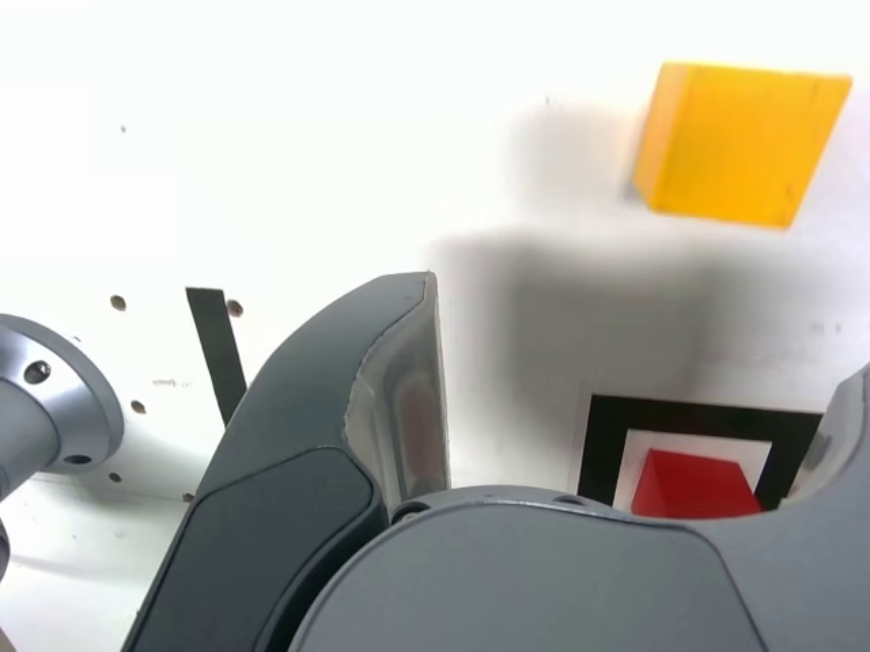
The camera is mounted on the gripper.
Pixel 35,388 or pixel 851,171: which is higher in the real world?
pixel 35,388
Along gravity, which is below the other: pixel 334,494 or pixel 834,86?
pixel 834,86
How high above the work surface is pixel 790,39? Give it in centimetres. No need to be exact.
0 centimeters
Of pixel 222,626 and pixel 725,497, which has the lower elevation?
pixel 725,497
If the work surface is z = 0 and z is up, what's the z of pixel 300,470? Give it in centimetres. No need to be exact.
15 centimeters
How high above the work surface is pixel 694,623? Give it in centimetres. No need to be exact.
17 centimeters
